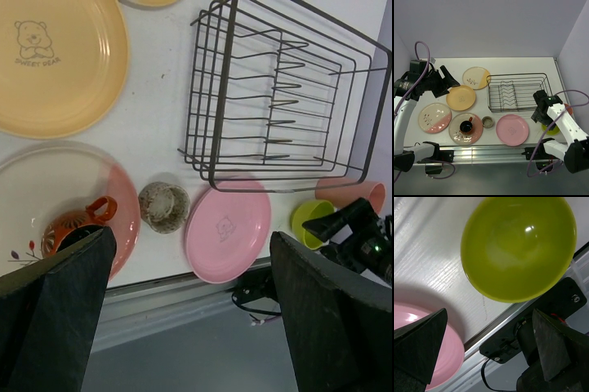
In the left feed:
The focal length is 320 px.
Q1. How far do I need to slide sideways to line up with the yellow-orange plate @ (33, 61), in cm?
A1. For the yellow-orange plate @ (33, 61): 18.0 cm left.

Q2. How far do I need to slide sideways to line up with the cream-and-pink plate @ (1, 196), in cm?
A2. For the cream-and-pink plate @ (1, 196): 22.2 cm left.

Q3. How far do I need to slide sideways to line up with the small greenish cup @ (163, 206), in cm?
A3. For the small greenish cup @ (163, 206): 5.9 cm left.

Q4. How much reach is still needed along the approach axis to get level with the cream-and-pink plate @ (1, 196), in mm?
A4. Around 142 mm to go.

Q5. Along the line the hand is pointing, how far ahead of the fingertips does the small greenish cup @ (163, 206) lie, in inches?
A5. Around 8.7 in forward.

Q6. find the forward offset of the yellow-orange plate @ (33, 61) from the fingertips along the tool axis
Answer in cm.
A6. 24.6 cm.

